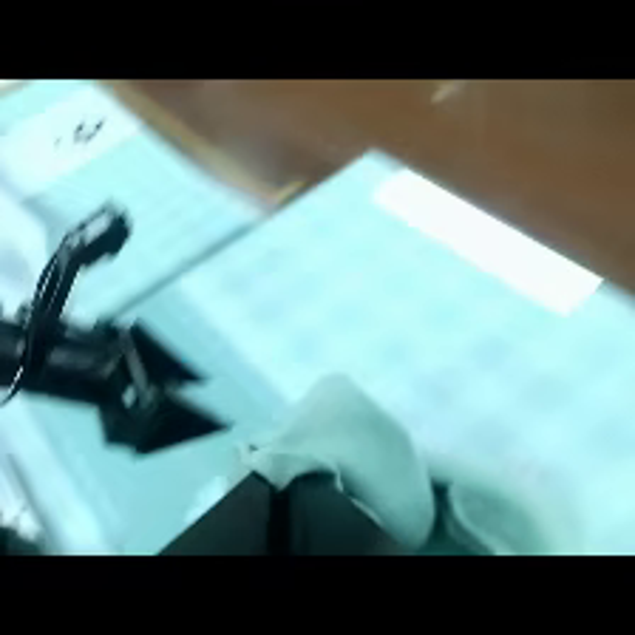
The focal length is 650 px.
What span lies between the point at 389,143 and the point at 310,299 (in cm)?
28.7

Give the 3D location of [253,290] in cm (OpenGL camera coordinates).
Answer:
(-2.8, 7.9, -82.2)

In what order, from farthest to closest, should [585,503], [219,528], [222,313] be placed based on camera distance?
[222,313] > [585,503] > [219,528]

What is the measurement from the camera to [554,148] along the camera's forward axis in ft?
2.713

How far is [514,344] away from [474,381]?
6.1 centimetres

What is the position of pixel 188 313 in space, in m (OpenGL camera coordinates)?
(-0.111, 0.051, -0.830)

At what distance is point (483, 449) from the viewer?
2.089 feet

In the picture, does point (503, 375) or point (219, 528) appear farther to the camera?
point (503, 375)

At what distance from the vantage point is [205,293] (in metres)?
0.842

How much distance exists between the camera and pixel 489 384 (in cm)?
67.2

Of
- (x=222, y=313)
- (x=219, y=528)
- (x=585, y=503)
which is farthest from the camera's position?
(x=222, y=313)

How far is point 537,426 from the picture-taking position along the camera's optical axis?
634 mm

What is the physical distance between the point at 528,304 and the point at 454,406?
0.149m

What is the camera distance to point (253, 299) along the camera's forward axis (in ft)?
2.674

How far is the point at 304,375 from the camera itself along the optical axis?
729 millimetres

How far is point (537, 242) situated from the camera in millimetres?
756

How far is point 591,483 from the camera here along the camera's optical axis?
59.3 cm

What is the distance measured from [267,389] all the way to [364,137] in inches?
16.92

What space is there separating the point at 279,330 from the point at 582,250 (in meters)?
0.354

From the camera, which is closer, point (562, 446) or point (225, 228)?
point (562, 446)

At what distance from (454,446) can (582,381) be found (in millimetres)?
143

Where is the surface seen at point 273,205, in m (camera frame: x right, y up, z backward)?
(-0.003, 0.205, -0.901)

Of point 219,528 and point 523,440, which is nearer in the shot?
point 219,528
